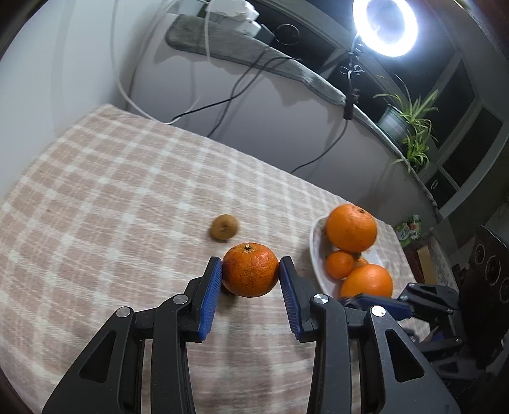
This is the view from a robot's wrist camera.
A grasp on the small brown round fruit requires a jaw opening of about 2.7 centimeters.
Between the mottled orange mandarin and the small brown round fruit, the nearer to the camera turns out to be the mottled orange mandarin.
